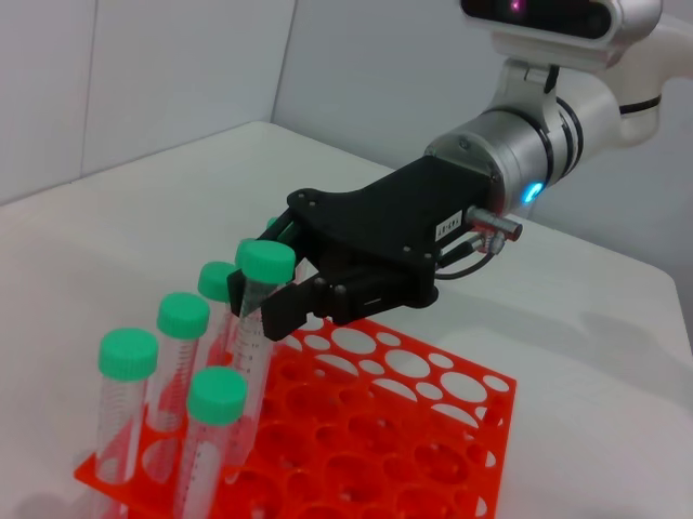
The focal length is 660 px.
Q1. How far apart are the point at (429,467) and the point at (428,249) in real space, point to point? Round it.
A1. 13 cm.

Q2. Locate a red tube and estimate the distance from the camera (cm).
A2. I'd need a view that shows the red tube, and this one doesn't.

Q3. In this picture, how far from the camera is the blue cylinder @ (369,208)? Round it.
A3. This image doesn't seem to have a blue cylinder in it.

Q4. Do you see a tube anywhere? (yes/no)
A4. Yes.

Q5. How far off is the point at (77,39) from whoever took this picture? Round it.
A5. 54 cm.

